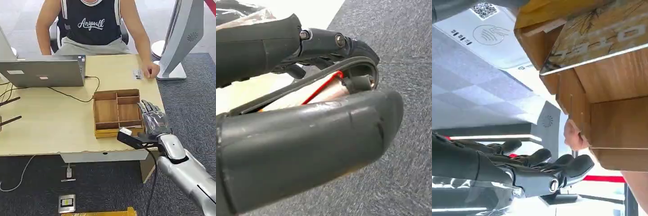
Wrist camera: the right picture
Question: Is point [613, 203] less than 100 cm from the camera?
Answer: no

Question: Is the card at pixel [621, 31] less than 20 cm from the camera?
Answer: yes

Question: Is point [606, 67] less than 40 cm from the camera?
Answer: yes

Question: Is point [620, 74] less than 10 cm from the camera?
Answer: no

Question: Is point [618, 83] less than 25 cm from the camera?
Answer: yes

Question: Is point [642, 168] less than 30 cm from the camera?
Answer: yes

